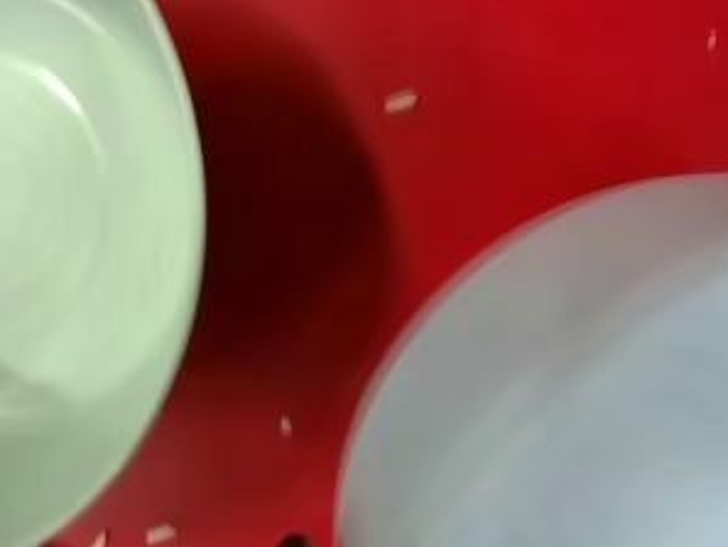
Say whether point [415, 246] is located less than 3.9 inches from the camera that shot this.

no

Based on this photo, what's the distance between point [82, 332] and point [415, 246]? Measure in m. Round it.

0.07

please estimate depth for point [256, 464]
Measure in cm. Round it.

16

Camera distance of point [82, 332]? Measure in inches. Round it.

6

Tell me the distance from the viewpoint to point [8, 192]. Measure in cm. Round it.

15

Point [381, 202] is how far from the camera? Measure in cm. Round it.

15

